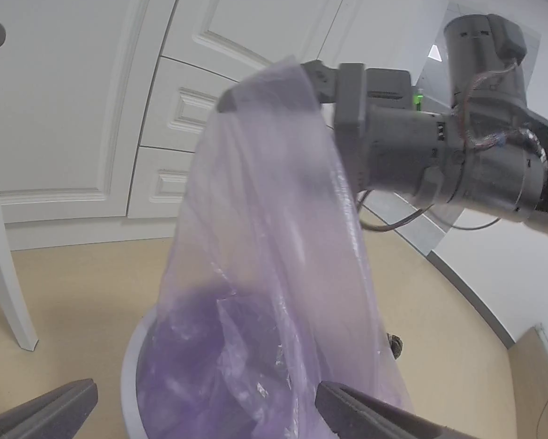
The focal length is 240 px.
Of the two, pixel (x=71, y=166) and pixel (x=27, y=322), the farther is pixel (x=71, y=166).
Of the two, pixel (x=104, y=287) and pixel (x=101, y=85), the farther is pixel (x=104, y=287).
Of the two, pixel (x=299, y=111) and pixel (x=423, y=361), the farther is pixel (x=423, y=361).
